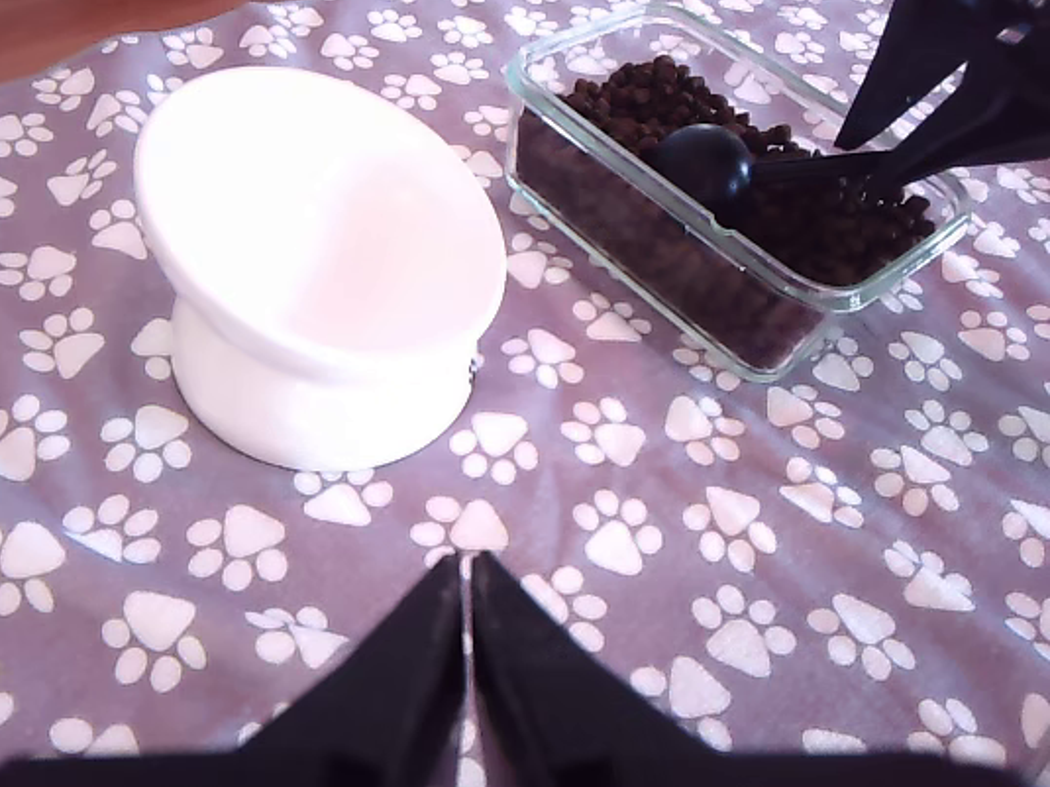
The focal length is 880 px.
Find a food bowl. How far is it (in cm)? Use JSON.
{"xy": [328, 244], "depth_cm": 33.4}
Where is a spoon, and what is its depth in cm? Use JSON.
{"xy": [707, 161], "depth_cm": 36.7}
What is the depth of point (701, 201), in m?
0.37
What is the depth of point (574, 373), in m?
0.36
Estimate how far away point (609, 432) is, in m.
0.34
